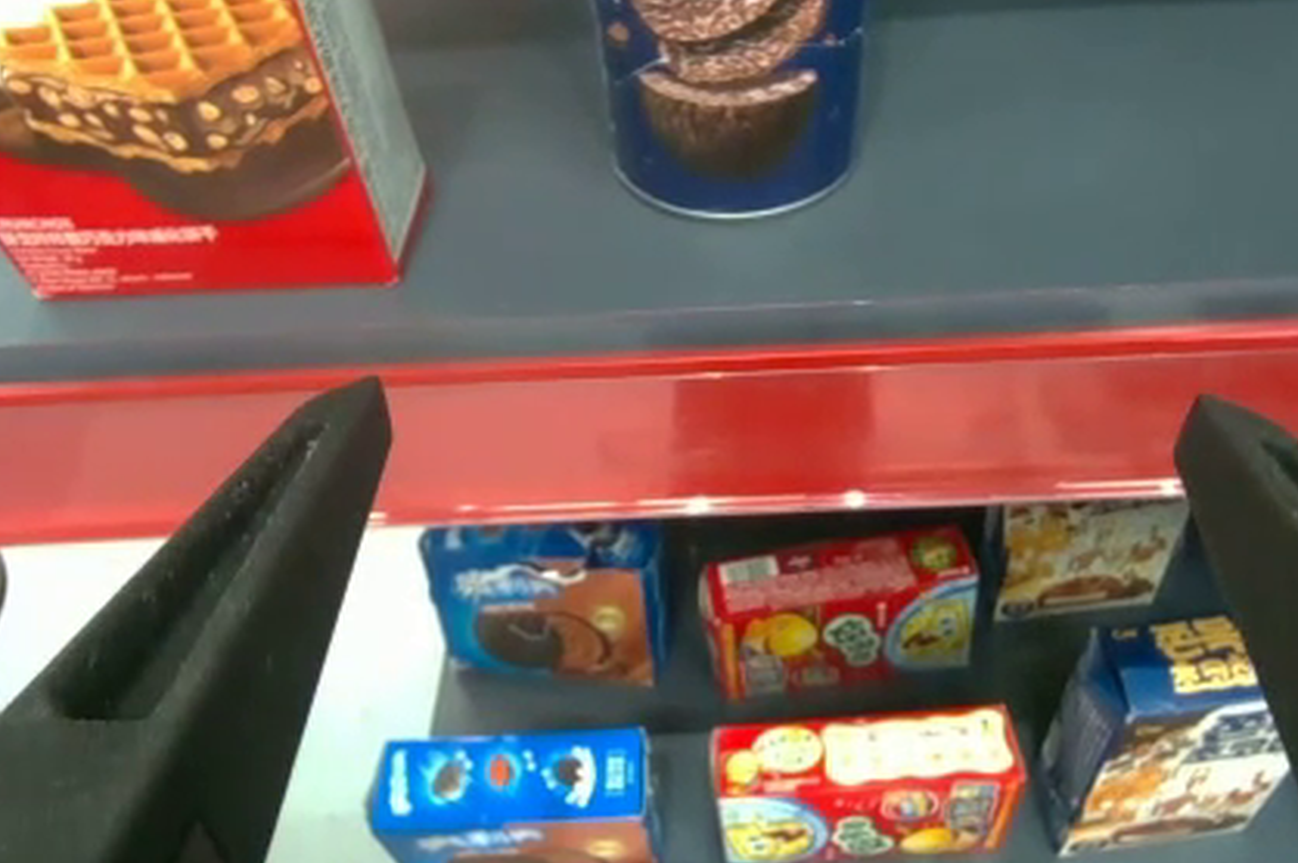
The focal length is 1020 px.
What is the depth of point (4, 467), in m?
0.250
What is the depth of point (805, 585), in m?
0.544
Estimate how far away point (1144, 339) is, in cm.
23.4
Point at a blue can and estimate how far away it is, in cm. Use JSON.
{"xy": [725, 1], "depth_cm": 22.2}
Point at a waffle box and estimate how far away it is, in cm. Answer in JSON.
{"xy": [125, 63], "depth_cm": 21.3}
